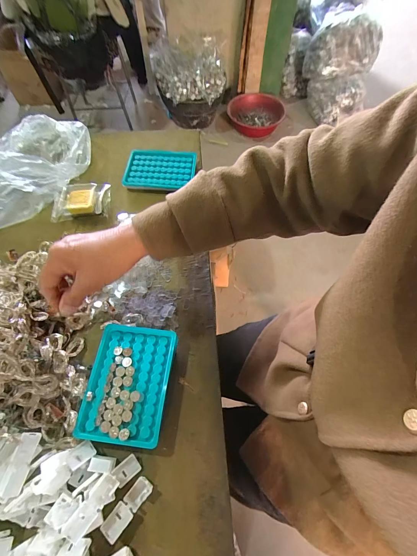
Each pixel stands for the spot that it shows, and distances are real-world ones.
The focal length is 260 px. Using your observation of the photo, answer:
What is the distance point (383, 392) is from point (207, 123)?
1.84m

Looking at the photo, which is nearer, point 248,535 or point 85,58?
point 248,535

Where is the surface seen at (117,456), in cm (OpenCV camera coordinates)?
(-10.4, 20.3, 30.0)

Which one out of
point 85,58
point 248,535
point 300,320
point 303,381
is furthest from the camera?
point 85,58

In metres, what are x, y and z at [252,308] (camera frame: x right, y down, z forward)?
(0.188, 0.131, 1.125)

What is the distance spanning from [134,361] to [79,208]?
0.26m

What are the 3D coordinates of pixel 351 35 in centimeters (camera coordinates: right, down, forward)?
(74.8, -126.8, 137.9)

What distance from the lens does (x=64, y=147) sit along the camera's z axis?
1.713 ft

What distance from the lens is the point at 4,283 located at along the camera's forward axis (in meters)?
0.35

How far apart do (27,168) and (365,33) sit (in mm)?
1843

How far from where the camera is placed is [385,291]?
0.602ft

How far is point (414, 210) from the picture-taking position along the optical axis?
16.7 cm

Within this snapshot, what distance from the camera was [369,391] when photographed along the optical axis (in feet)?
0.65

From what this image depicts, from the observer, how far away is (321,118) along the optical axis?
5.412 feet

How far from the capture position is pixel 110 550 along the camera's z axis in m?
0.26

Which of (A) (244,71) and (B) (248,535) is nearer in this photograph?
(B) (248,535)

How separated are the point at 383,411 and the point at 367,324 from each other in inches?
2.62

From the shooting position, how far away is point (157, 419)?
0.997 ft

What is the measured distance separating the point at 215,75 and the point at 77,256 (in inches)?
65.11

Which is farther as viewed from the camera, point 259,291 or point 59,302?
point 259,291

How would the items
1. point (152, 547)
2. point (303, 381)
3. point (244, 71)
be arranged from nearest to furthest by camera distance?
point (152, 547) < point (303, 381) < point (244, 71)

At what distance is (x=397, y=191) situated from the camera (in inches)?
6.91

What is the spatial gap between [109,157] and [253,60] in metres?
1.61
